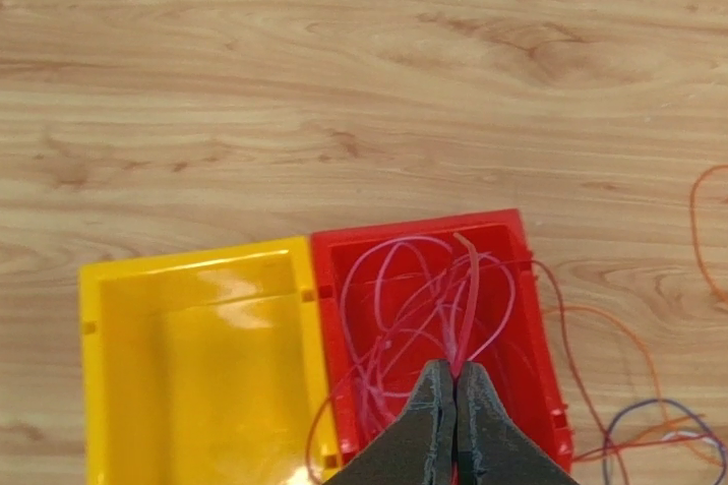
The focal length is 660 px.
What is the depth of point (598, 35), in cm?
51.3
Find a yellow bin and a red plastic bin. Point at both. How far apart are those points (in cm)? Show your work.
Yellow bin: pixel (199, 319), depth ≈ 42.0 cm
Red plastic bin: pixel (516, 357), depth ≈ 38.6 cm
Offset across the image ≈ 20.0 cm
Depth offset = 42.0 − 38.6 = 3.4 cm
Straight-line distance = √(offset across the image² + depth offset²) = √(20.0² + 3.4²) = 20.3 cm
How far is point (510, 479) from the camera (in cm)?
8.4
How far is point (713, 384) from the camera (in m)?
0.450
